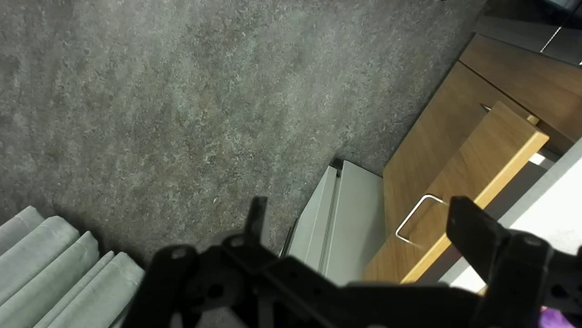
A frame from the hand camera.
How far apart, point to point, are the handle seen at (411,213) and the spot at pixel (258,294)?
0.572 metres
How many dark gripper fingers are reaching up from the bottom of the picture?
Two
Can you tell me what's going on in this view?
The camera looks down past a black gripper at a mottled grey floor. On the right is wooden furniture with a front pulled open beside a white surface, and a pale grey object stands next to it. Folds of light grey-green material fill the lower left corner.
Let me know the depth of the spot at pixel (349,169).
1.336 metres
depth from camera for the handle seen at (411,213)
0.618 metres
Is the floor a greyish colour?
Yes, a mottled grey
